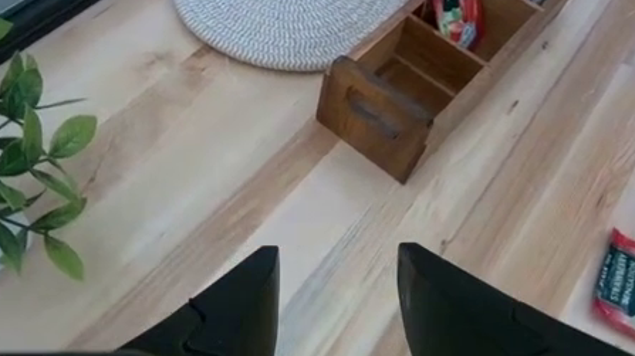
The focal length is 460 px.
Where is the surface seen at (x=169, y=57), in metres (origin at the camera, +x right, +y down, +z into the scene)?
(-0.111, -0.090, 0.342)

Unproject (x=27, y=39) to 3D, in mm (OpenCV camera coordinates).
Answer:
(-214, -103, 331)

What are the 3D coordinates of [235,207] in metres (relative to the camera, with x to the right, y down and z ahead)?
(-0.053, 0.019, 0.290)

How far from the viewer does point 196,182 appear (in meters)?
0.296

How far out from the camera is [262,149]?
313 mm

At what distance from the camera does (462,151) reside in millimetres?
330

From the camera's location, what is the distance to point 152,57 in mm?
340

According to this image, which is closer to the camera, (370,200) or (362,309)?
(362,309)

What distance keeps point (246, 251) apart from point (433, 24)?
20.1 cm

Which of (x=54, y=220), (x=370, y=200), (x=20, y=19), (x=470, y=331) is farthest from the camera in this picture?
(x=20, y=19)

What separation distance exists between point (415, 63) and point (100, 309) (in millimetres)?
268

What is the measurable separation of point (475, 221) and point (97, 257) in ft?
0.776

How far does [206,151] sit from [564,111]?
270mm

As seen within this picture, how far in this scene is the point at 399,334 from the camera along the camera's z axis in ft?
0.865

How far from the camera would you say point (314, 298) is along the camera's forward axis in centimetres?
26.8

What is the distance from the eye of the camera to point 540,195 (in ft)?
1.048

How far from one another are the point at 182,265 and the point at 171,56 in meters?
0.165

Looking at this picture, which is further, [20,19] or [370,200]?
[20,19]

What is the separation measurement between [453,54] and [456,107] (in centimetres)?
5.6

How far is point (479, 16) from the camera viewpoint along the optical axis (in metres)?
0.349

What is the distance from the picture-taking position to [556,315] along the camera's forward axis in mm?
279

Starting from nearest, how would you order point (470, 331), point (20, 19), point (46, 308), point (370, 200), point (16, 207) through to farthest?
point (470, 331) → point (16, 207) → point (46, 308) → point (370, 200) → point (20, 19)

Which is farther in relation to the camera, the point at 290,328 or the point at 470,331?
the point at 290,328
